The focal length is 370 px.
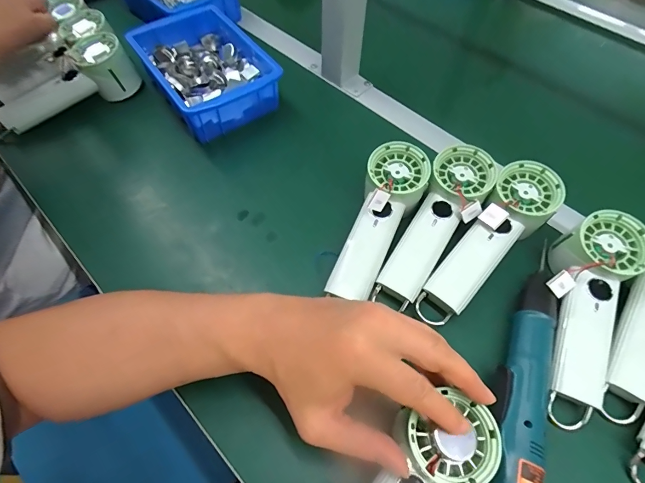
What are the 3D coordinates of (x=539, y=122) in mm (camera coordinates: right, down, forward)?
(697, -381, 1180)

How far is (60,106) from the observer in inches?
19.42

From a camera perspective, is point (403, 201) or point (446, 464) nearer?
point (446, 464)

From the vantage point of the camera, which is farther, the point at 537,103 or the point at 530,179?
the point at 537,103

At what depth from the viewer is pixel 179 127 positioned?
1.669ft

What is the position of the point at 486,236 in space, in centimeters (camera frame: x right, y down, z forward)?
(16.1, -0.5, 36.3)

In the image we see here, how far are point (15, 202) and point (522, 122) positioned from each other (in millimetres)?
1320

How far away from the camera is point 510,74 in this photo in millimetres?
1087

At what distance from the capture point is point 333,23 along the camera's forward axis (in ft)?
1.469

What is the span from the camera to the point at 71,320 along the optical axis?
299mm

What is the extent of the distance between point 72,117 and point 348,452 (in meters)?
0.528

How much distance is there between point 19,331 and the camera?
296 millimetres

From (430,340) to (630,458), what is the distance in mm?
217

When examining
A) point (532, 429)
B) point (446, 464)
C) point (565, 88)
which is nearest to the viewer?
point (446, 464)

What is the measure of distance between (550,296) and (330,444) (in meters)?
0.243

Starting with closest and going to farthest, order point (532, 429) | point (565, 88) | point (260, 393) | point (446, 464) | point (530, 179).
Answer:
point (446, 464), point (532, 429), point (260, 393), point (530, 179), point (565, 88)

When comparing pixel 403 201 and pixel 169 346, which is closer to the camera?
pixel 169 346

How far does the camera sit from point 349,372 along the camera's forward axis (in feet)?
0.713

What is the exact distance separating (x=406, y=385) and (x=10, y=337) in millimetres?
307

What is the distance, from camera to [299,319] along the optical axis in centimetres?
25.8

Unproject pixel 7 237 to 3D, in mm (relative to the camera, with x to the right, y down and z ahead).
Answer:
(-457, -5, 531)

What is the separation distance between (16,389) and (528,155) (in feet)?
4.598

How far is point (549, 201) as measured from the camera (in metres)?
0.366
